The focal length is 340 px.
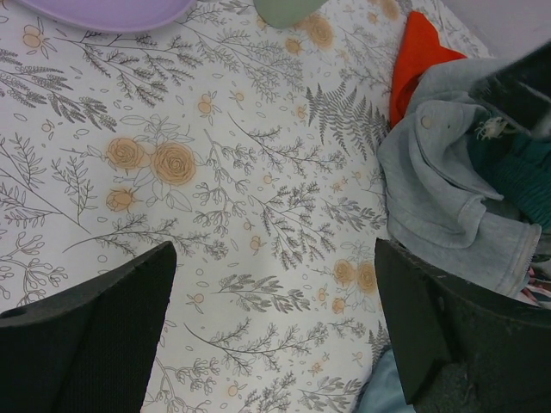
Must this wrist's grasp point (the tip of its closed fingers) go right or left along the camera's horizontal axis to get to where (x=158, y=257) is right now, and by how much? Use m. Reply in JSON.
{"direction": "left", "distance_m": 0.046}

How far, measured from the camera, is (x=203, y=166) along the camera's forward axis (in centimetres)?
31.3

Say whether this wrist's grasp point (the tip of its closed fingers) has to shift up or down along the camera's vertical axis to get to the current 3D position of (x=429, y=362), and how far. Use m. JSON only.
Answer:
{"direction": "down", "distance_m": 0.021}

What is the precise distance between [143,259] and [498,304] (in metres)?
0.112

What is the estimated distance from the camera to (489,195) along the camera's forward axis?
36.8 centimetres

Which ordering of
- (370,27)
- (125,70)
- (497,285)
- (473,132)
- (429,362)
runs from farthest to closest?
(370,27)
(473,132)
(497,285)
(125,70)
(429,362)

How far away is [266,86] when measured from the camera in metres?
0.365

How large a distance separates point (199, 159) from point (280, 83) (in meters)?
0.136

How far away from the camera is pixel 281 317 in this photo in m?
0.338

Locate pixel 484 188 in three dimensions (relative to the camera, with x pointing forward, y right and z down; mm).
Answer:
(381, 232, -22)

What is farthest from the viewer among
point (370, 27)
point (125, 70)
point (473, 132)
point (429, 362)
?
point (370, 27)

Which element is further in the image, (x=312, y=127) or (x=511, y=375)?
(x=312, y=127)

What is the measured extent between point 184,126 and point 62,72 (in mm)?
100

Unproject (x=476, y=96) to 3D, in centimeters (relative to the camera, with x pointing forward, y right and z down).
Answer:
(26.6, 15.6, -8.8)

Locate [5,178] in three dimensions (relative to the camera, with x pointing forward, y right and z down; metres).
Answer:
(0.231, -0.191, -0.020)

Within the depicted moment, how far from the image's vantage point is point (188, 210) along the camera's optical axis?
0.983ft

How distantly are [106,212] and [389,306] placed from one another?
0.747 feet

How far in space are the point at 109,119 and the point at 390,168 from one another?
1.061 feet

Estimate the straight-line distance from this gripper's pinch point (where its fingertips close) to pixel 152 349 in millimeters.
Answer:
62

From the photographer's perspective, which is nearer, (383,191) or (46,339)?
(46,339)

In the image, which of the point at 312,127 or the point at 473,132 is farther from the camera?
the point at 473,132

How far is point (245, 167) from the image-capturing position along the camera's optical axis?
1.109ft

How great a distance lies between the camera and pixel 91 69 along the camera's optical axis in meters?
0.271

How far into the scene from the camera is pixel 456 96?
17.87 inches

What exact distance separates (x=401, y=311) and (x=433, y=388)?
0.087 ft

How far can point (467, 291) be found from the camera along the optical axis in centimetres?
8.4

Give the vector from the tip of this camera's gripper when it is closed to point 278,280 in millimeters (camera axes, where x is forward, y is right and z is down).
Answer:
(192, 0, 54)
